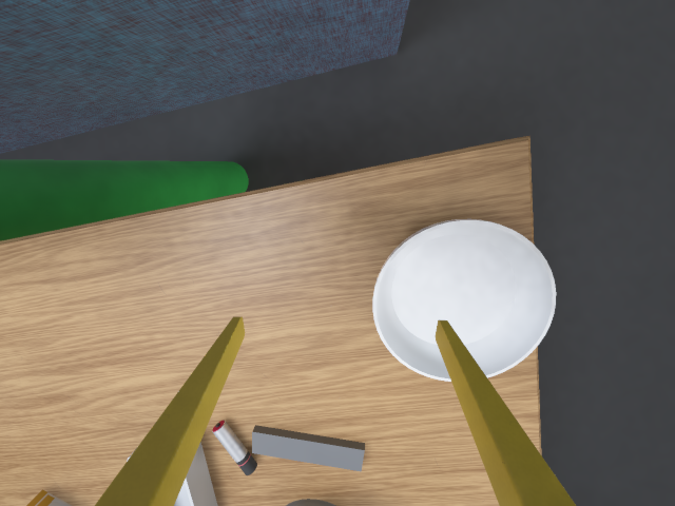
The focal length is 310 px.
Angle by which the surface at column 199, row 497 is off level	90°
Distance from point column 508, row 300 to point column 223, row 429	0.21 m
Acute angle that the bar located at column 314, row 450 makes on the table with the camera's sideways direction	6°
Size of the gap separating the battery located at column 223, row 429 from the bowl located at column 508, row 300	0.14 m
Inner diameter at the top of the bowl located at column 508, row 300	0.09 m
